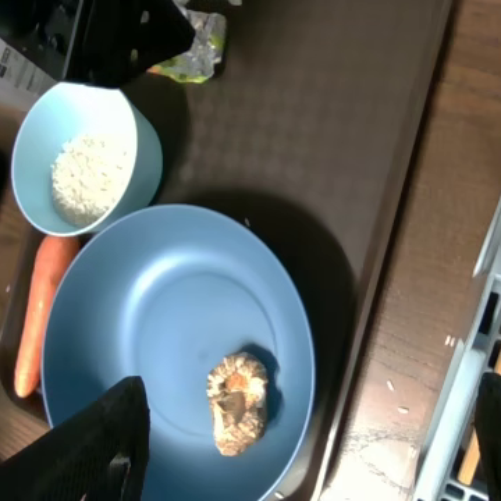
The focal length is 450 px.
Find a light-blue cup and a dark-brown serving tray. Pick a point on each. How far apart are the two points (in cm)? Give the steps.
Light-blue cup: at (77, 110), depth ≈ 35.4 cm
Dark-brown serving tray: at (287, 137), depth ≈ 32.4 cm
Difference in the image plane ≈ 17.0 cm
Depth difference = 35.4 - 32.4 = 3.0 cm
Total distance = √(difference in the image plane² + depth difference²) = √(17.0² + 3.0²) = 17.3 cm
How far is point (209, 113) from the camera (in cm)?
34.7
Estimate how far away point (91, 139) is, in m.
0.364
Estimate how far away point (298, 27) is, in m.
0.331
